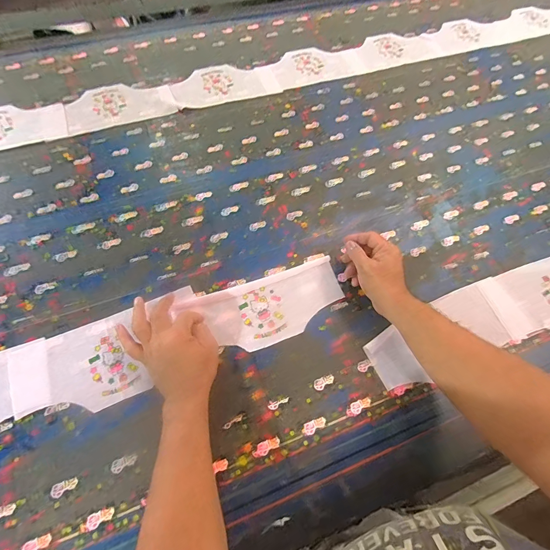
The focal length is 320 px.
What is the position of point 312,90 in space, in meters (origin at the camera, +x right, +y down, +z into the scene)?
(0.094, -0.461, 0.789)

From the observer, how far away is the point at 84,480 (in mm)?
425

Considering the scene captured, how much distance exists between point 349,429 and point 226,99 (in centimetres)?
74.2

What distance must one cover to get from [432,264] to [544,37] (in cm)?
90.1

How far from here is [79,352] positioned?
19.30 inches

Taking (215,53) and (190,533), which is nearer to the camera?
(190,533)

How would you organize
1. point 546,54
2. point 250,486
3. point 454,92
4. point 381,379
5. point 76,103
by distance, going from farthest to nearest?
1. point 546,54
2. point 454,92
3. point 76,103
4. point 381,379
5. point 250,486

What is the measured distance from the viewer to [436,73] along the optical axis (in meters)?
0.841

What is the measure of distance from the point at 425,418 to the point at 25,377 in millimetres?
601

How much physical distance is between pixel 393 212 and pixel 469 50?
686 mm

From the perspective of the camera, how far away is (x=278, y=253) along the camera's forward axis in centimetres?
58.2

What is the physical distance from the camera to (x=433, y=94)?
80.4 centimetres

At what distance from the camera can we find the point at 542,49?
90.6cm

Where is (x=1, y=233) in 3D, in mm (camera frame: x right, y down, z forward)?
(-503, -76, 581)

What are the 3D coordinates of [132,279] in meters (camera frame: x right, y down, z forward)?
(-0.247, 0.007, 0.548)

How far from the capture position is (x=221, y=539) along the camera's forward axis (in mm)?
354

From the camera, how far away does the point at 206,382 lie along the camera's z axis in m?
0.432

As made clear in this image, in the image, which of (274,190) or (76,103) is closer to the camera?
(274,190)

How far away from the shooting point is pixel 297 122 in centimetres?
73.4

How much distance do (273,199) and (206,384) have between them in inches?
14.71

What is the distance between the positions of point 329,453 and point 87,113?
843mm

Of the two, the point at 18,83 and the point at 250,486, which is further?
the point at 18,83

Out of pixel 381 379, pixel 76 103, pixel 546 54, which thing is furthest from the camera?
pixel 546 54
